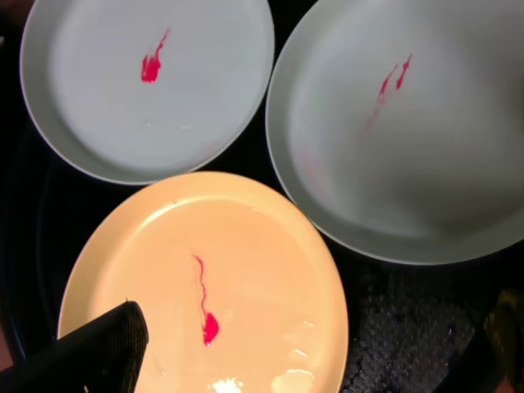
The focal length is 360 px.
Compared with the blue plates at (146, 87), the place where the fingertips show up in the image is lower.
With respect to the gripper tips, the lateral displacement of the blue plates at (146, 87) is 12cm left.
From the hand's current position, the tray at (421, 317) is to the right.
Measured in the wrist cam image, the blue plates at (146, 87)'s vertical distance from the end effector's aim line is 4cm up.
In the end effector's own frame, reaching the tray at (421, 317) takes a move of 6cm right, 8cm down and 8cm forward.
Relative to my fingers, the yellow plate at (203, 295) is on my left.
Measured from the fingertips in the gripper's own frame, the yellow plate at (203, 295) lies 7cm left, 8cm down and 11cm forward.
